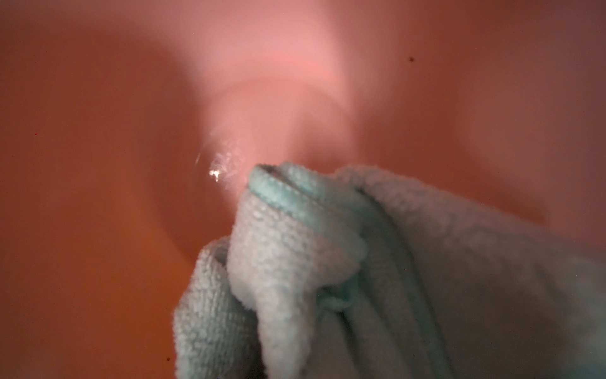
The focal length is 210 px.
<question>Say the depth of point x=261, y=68. No need to be exact. Tell me briefly.</question>
<answer>Its depth is about 10 centimetres.</answer>
<question>Measure point x=210, y=120 to point x=193, y=109, straight line. No need to be exact. Tell me briefly.</question>
<answer>I'd say 1 centimetre.</answer>
<question>Give the depth of point x=193, y=109 relative to the camera. No need to be exact. Tell me briefly.</question>
<answer>I'd estimate 11 centimetres.</answer>
<question>Tell me the distance from the viewpoint to point x=201, y=141. No need to be exact. Tell me briefly.</question>
<answer>The depth is 11 centimetres.</answer>
